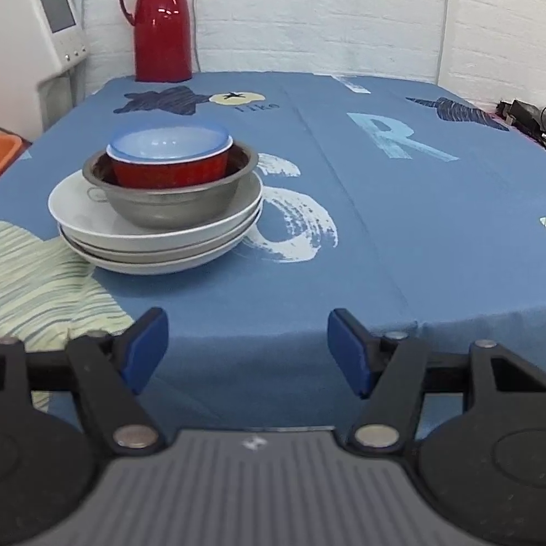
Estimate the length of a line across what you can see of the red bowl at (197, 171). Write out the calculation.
Physical size ≈ 9.0 cm
Opposite edges: (115, 175), (226, 165)
Size in the image = √((226 − 115)² + (175 − 165)²) = 111 px
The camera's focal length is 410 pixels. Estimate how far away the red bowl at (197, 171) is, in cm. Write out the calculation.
Depth = focal length × physical size / size in the image = 410 × 9.0 / 111 = 33.2 cm
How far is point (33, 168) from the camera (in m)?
0.471
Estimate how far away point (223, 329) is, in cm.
26.7
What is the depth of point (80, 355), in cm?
8.5
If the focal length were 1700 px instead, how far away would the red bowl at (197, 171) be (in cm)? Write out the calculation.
Depth = focal length × physical size / size in the image = 1700 × 9.0 / 111 = 137.8 cm
